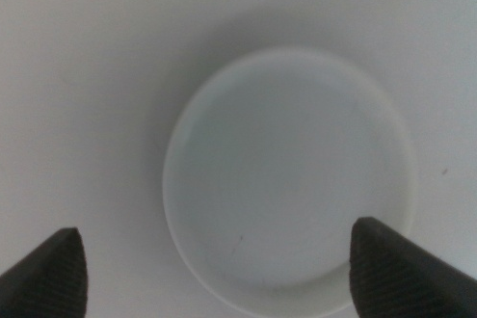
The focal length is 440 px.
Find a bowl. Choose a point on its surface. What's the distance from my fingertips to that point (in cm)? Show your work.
Where the fingertips would meet: at (221, 258), depth ≈ 11.9 cm
Bowl: at (290, 179), depth ≈ 33.1 cm
Ahead = object depth − fingertip depth = 33.1 − 11.9 = 21.2 cm
Right of the fingertips ≈ 6.0 cm
Down from the fingertips ≈ -0.5 cm
Straight-line distance = √(ahead² + right² + down²) = √(21.2² + 6.0² + (-0.5)²) = 22.0 cm
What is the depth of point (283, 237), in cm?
32.6
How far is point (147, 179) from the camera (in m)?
0.315
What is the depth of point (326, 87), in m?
0.346
